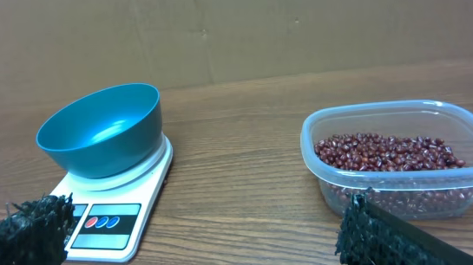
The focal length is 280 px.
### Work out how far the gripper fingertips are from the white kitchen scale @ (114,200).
11 inches from the fingertips.

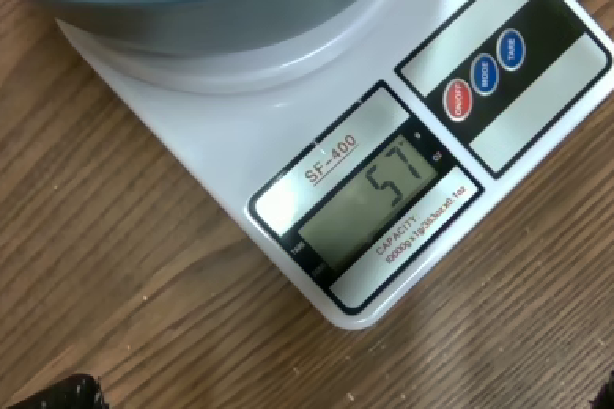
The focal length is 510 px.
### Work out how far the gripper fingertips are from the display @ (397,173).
4 inches from the fingertips.

